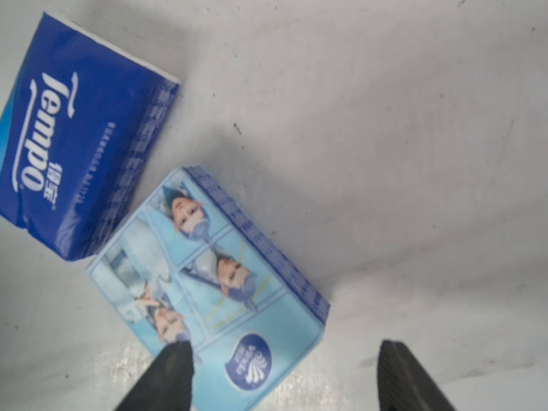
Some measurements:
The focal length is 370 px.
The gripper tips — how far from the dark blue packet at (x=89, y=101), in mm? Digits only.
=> 103
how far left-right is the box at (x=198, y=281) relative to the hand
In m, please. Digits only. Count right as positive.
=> -0.030
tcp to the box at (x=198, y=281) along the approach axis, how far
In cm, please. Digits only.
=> 3.1
